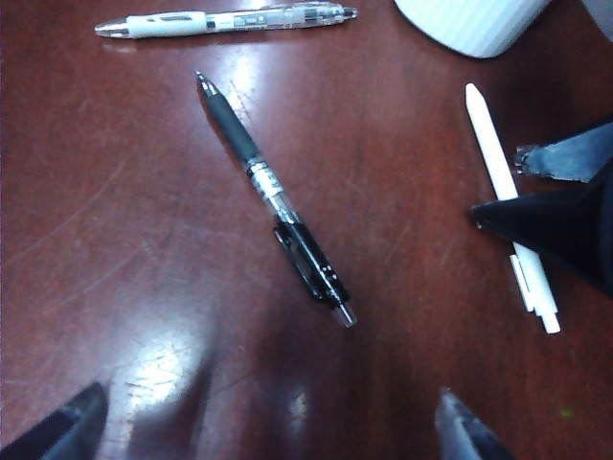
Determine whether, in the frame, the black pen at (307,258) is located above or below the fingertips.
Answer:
above
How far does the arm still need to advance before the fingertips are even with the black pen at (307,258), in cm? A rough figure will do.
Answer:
11 centimetres
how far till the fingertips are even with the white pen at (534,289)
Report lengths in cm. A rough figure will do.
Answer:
12 centimetres
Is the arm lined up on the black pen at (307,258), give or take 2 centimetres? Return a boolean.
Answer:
false
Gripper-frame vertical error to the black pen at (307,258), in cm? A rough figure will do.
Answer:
3 centimetres down
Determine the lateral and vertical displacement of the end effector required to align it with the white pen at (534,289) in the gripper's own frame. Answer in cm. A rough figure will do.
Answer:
12 centimetres to the right / 6 centimetres down
